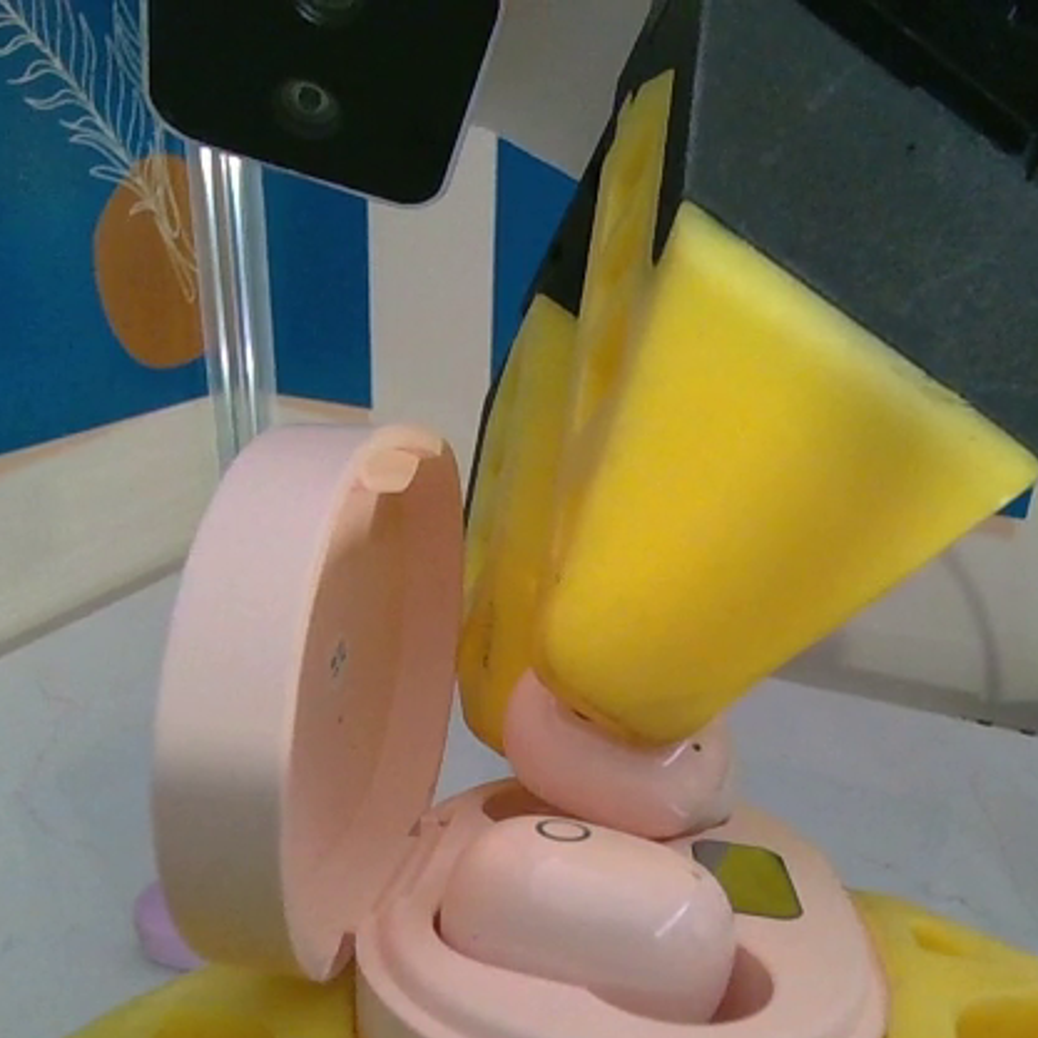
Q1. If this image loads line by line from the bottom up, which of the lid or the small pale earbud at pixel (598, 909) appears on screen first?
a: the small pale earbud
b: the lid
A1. a

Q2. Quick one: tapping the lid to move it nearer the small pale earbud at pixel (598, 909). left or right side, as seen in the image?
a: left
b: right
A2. a

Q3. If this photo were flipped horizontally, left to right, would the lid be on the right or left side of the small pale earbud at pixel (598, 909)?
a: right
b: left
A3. a

